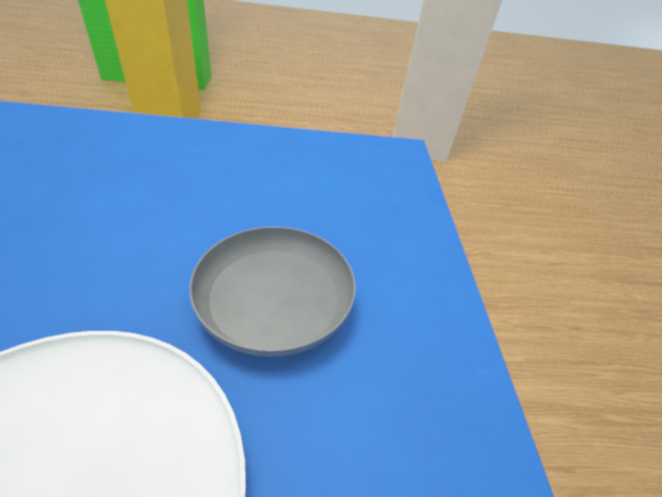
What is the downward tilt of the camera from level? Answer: 43 degrees
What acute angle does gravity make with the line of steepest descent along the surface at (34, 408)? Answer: 90 degrees
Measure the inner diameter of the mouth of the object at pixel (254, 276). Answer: 11 cm
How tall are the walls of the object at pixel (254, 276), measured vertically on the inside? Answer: 2 cm
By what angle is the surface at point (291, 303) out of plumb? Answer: 90 degrees
